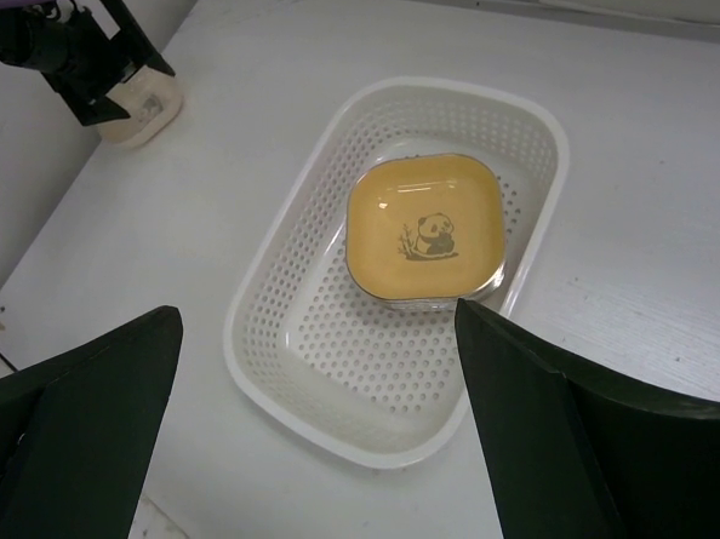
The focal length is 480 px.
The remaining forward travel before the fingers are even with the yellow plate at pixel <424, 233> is 24 cm.
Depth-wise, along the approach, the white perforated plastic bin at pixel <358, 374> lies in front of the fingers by 13 cm.
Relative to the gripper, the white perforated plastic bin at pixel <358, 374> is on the right.
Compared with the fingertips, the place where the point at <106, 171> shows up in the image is higher.
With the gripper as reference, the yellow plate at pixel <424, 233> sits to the right.
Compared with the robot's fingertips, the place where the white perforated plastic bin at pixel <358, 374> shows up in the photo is lower.
